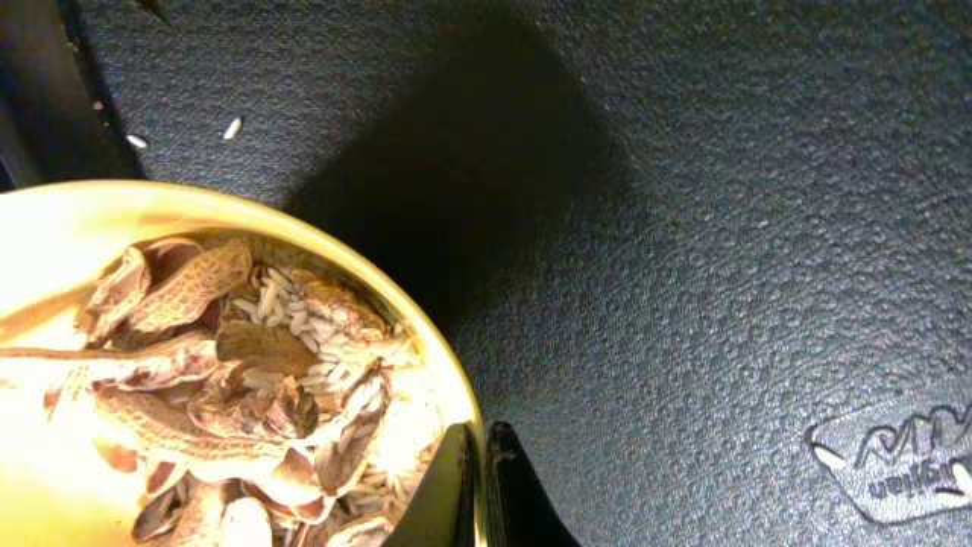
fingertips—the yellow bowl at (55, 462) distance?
That's about 9.9 centimeters.
